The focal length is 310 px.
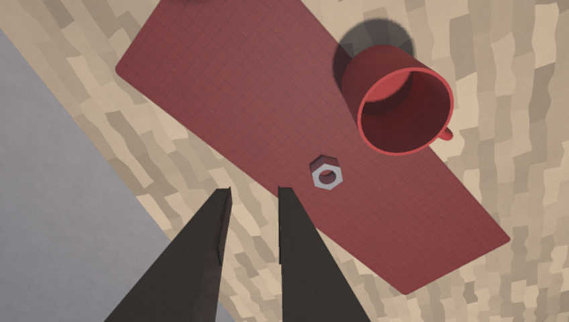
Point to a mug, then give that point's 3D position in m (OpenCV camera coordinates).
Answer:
[396, 100], at (0.138, -0.074, 0.376)

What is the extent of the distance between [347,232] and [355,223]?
23 mm

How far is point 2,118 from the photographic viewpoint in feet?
3.751

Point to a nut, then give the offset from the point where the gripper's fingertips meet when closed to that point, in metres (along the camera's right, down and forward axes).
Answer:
(329,179), offset (0.076, 0.012, 0.302)

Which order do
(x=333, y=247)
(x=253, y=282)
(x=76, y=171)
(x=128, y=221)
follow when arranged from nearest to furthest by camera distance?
(x=333, y=247), (x=253, y=282), (x=76, y=171), (x=128, y=221)

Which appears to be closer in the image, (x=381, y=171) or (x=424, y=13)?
(x=424, y=13)

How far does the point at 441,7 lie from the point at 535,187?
1.020 ft

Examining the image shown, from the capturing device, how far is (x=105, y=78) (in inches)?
14.56

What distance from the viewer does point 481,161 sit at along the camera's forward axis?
1.400 feet

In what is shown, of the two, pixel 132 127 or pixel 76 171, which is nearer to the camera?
pixel 132 127

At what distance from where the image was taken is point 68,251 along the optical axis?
1.516 m

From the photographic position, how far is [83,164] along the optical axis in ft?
4.087

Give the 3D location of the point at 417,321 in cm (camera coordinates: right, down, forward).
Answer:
(27.4, 33.0, 62.8)

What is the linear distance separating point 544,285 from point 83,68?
822 mm

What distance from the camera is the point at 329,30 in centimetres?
34.0

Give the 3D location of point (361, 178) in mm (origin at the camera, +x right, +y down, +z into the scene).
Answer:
(111, 26, 442)

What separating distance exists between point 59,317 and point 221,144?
209.7cm

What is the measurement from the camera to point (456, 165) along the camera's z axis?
43.1 centimetres

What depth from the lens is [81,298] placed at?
5.618 ft
